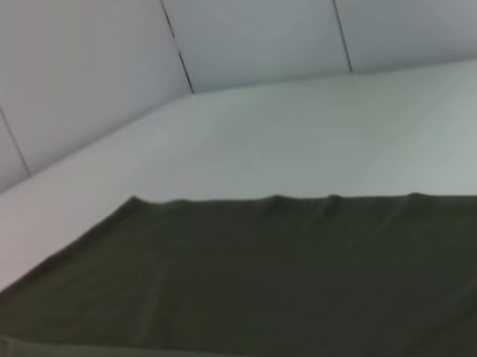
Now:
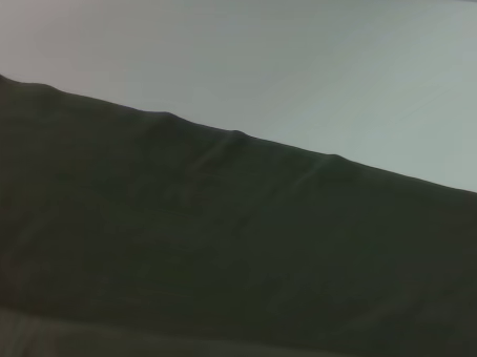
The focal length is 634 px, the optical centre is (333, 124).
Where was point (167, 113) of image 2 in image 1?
[276, 196]
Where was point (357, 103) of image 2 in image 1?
[428, 153]
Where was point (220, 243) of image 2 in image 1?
[330, 272]
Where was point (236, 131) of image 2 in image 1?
[332, 195]
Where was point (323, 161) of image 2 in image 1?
[404, 200]
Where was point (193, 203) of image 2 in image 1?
[306, 250]
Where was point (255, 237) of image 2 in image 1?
[357, 263]
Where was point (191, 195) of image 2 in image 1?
[304, 246]
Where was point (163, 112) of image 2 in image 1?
[273, 196]
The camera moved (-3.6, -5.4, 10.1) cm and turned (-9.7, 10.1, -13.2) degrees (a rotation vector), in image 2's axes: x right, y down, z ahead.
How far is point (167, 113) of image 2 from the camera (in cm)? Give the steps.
Match in image 1: (276, 196)
Lens distortion: small
Corrected for the turn = (276, 196) rotated by (9.7, -10.1, 13.2) degrees = (158, 61)
Shift in y = 61 - 113 = -52 px
Pixels from centre = 61 - 124 = -63 px
Depth = (focal length * move down - pixels from centre * move ahead) / shift = (634 * (-5.4) - (-63) * 10.1) / (-52) = (-3423.6 - (-636.3)) / (-52) = -2787.3 / (-52) = 53.6 cm
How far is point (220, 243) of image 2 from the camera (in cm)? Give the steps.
Match in image 1: (330, 272)
Lens distortion: small
Corrected for the turn = (330, 272) rotated by (9.7, -10.1, 13.2) degrees = (198, 147)
Shift in y = 147 - 243 = -96 px
Pixels from centre = 147 - 124 = 23 px
Depth = (focal length * move down - pixels from centre * move ahead) / shift = (634 * (-5.4) - 23 * 10.1) / (-96) = (-3423.6 - 232.3) / (-96) = -3655.9 / (-96) = 38.1 cm
